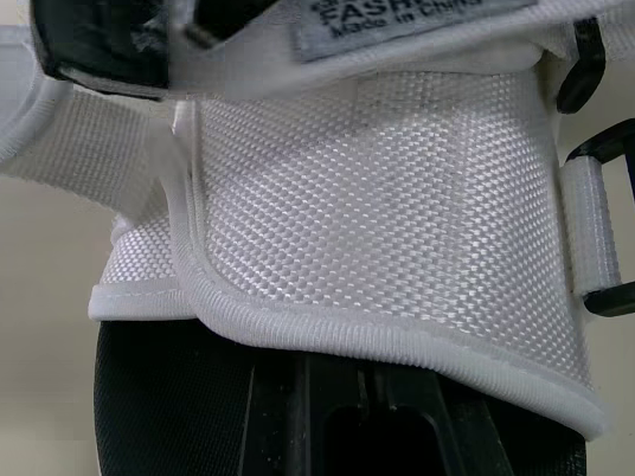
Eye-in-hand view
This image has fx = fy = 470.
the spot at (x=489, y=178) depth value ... 7.6 cm.
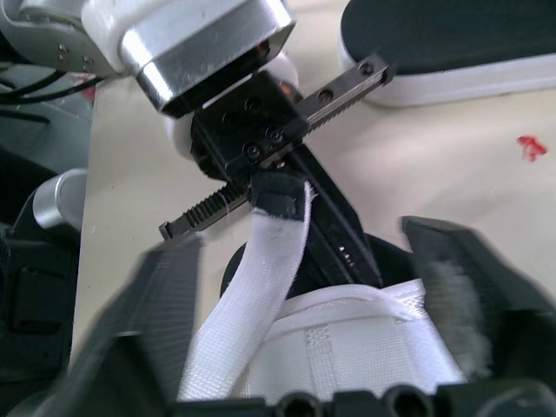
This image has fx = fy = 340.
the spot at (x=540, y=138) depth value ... 15.2 cm.
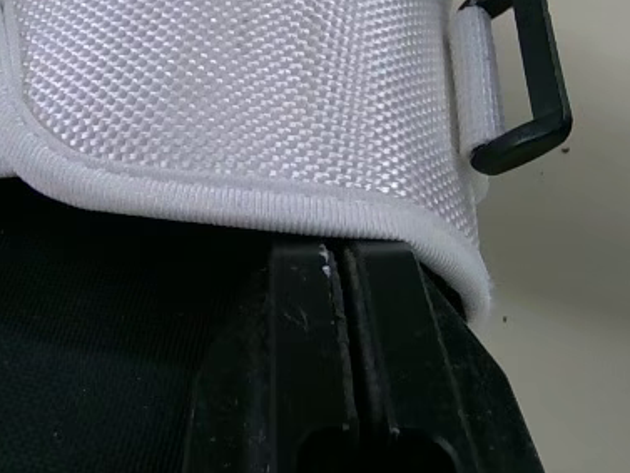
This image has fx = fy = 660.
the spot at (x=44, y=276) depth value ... 10.6 cm.
